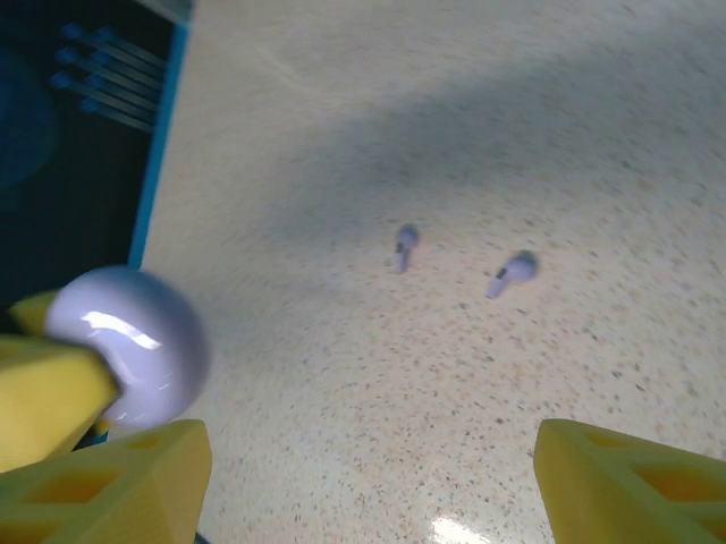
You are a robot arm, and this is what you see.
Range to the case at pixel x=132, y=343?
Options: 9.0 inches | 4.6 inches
4.6 inches
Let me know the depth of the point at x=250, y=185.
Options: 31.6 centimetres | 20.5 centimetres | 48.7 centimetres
48.7 centimetres
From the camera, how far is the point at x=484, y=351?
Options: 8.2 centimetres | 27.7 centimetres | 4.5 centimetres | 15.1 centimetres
27.7 centimetres
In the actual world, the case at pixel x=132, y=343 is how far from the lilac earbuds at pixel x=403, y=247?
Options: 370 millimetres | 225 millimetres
225 millimetres
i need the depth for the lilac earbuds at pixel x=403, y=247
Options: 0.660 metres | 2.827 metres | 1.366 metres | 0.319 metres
0.319 metres
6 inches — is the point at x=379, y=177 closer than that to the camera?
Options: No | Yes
No
